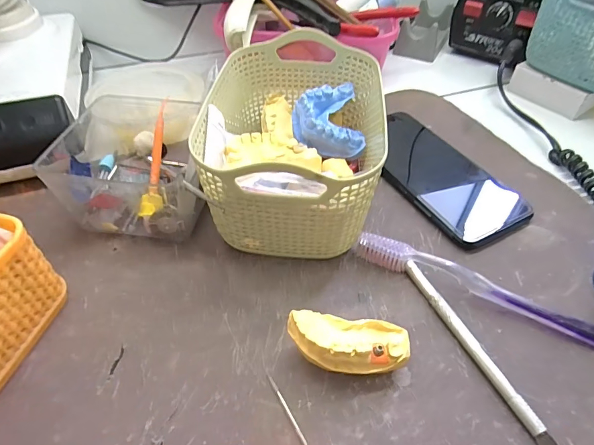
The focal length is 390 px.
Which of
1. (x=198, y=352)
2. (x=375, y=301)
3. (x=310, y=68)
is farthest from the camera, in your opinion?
(x=310, y=68)

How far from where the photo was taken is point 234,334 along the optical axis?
9.32 inches

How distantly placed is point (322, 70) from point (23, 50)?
0.262 meters

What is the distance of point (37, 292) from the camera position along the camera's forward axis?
22.4 centimetres

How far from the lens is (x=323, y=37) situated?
1.033 ft

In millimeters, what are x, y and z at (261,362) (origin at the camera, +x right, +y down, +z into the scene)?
(-20, 81, 225)

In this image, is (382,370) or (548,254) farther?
(548,254)

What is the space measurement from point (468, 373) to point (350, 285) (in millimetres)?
85

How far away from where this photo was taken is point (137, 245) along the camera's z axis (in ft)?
0.922

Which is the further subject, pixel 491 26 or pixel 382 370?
pixel 491 26

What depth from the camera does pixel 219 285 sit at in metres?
0.260

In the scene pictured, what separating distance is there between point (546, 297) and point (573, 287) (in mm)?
23

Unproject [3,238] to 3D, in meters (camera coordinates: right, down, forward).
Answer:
(-0.150, 0.008, 0.199)

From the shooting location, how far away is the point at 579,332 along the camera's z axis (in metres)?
0.232

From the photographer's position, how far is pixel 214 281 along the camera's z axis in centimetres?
26.2

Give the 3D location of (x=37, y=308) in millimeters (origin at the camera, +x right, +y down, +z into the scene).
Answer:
(-150, 50, 226)

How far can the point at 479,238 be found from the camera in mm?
277

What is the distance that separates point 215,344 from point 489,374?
6.14 inches

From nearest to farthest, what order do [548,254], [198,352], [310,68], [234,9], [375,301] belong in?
[198,352], [375,301], [548,254], [310,68], [234,9]

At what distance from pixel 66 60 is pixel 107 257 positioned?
190 mm

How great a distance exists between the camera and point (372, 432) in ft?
0.661

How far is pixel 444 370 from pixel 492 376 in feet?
0.082

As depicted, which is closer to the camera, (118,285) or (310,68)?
(118,285)
